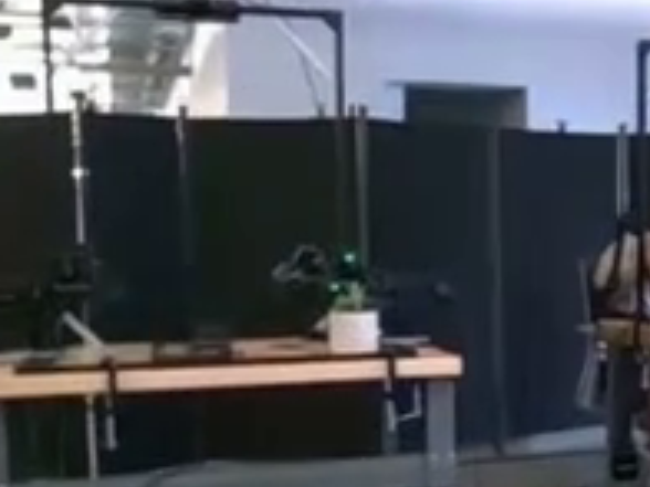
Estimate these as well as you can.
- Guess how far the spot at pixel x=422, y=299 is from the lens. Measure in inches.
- 125.8 in.
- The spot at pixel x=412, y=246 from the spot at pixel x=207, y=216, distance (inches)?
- 43.2 in.
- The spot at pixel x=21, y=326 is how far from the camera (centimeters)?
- 318.4 cm.
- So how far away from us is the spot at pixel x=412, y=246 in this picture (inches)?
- 170.3 in.
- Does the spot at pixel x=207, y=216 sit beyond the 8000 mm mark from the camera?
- No.
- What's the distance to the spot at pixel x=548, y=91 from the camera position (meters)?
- 4.829 m.
